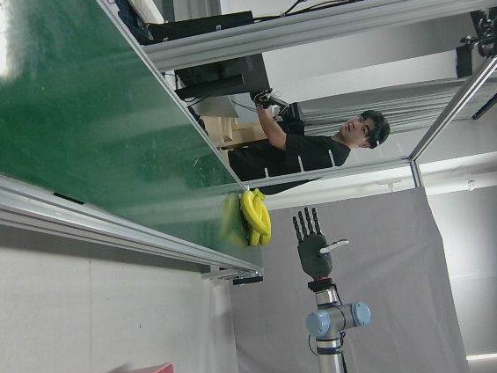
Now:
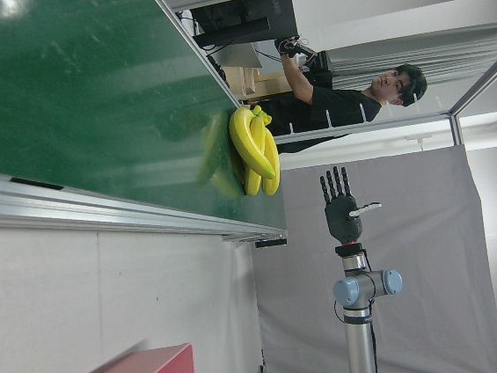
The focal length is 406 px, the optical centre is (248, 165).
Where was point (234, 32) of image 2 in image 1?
[212, 85]
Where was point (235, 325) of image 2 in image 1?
[213, 362]
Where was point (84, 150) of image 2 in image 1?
[100, 176]
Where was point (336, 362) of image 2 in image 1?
out of view
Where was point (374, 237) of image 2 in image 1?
[345, 275]
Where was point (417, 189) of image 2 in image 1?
[383, 228]
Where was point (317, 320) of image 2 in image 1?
[294, 359]
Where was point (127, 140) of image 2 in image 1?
[128, 171]
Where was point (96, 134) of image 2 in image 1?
[108, 165]
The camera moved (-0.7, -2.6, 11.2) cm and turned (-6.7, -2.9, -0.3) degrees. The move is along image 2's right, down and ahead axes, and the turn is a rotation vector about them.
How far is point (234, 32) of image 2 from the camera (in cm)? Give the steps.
In image 1: (212, 85)
Lens distortion: small
Without the rotation = (212, 85) rotated by (6.7, 2.9, 0.3) degrees = (232, 34)
Parallax in x = 232 - 234 = -2 px, too small to triangulate
Depth by eye ~ 134.6 cm
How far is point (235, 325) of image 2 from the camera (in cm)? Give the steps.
In image 1: (213, 362)
Lens distortion: small
Without the rotation = (213, 362) rotated by (6.7, 2.9, 0.3) degrees = (234, 306)
Parallax in y = 306 - 325 = -19 px
Pixels from centre = 306 - 165 = 141 px
Depth = (focal length * move down - pixels from centre * move ahead) / parallax = (406 * (-2.6) - 141 * 11.2) / (-19) = (-1055.6 - 1579.2) / (-19) = -2634.8 / (-19) = 138.7 cm
